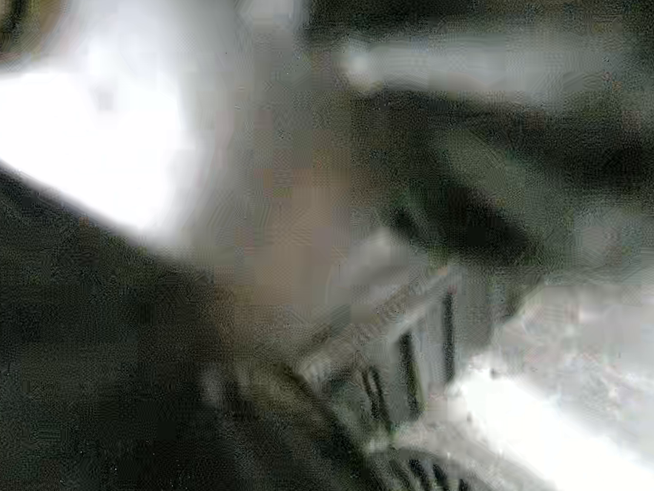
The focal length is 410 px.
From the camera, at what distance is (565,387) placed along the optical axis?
18.9cm

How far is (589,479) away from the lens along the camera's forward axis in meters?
0.167

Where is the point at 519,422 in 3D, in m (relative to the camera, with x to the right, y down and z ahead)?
(0.068, 0.061, 0.182)

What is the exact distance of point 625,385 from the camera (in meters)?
0.187

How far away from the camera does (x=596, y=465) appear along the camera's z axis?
6.68 inches

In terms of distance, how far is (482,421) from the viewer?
7.20 inches

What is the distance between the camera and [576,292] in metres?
0.217

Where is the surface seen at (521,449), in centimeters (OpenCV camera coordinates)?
(6.6, 6.8, 17.5)

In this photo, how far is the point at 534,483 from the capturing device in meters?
0.168

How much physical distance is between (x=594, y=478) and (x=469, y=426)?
0.036 metres

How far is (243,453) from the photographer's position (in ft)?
0.227

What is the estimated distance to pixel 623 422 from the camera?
178mm

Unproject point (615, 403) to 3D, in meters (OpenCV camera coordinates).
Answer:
(0.099, 0.052, 0.183)
